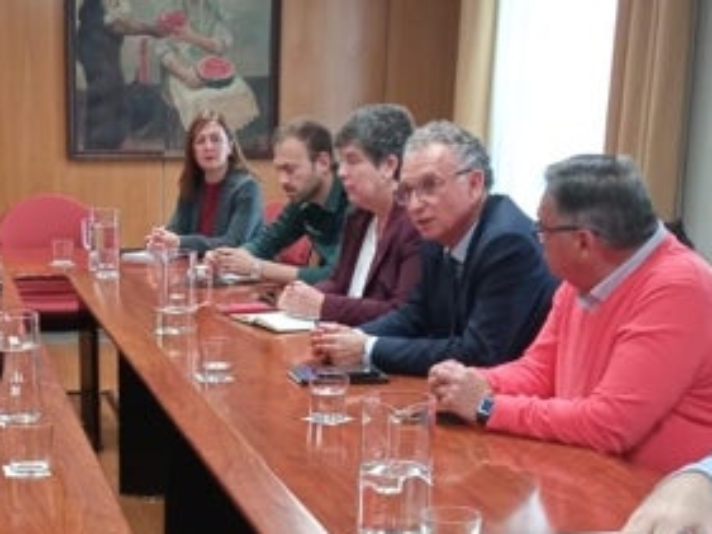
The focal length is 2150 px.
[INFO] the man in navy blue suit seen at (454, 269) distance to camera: 4.506 m
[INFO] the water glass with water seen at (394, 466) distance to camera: 3.115 m
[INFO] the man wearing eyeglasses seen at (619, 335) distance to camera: 3.645 m
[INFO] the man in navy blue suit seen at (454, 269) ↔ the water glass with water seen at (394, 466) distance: 1.505 m
